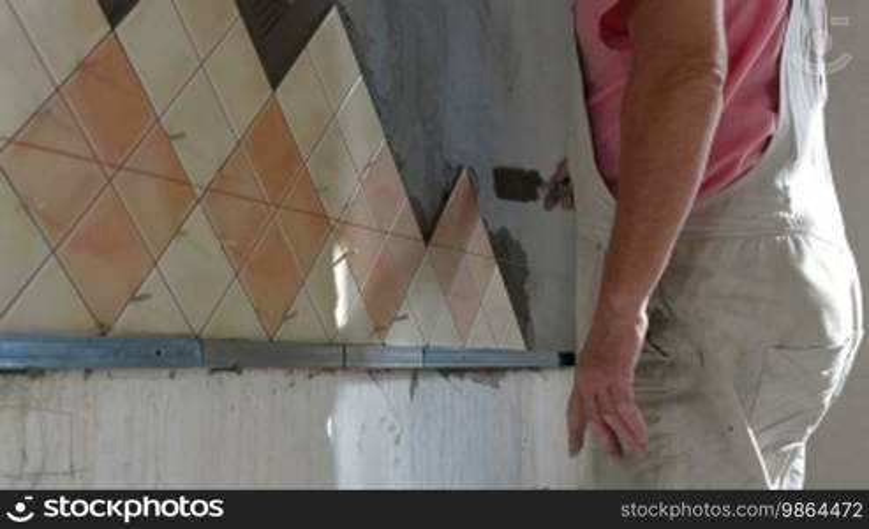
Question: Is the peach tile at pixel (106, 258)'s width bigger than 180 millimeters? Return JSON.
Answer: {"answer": false}

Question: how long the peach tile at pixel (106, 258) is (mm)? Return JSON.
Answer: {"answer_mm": 204}

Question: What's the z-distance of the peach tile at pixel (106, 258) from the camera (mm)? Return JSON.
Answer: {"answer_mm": 2373}

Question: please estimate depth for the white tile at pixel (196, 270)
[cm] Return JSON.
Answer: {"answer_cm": 255}

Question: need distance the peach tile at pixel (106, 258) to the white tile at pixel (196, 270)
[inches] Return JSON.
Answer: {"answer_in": 8}

